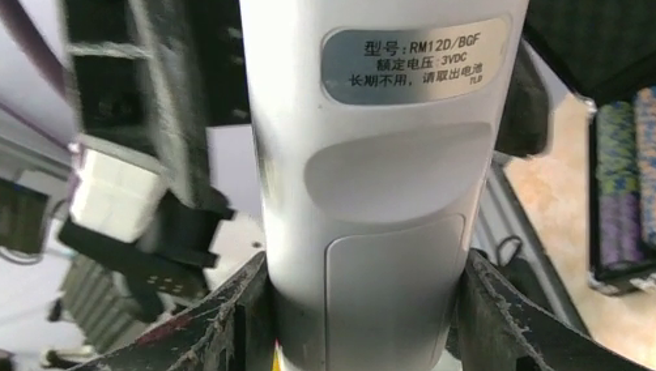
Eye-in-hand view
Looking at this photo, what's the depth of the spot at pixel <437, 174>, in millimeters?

95 millimeters

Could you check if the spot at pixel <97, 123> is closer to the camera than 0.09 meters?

no

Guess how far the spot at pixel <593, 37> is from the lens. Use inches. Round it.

21 inches

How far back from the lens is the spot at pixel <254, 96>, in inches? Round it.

4 inches

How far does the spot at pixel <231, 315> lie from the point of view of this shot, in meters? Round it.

0.10 meters

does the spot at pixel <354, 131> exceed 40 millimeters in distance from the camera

yes

